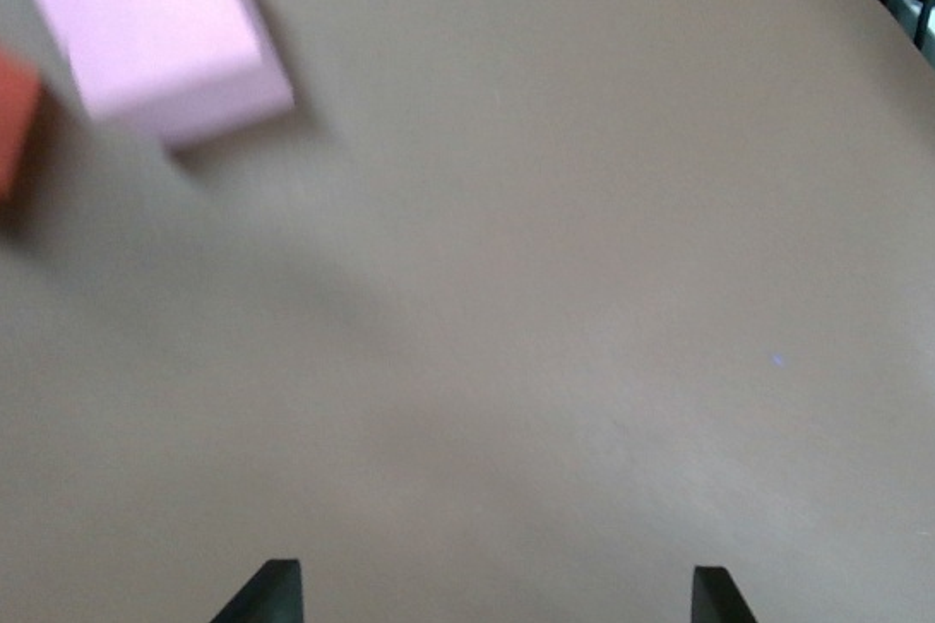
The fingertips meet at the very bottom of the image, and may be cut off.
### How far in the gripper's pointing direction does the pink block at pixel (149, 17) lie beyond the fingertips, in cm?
8

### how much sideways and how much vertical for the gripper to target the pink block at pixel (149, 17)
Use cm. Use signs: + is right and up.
(-13, 17)

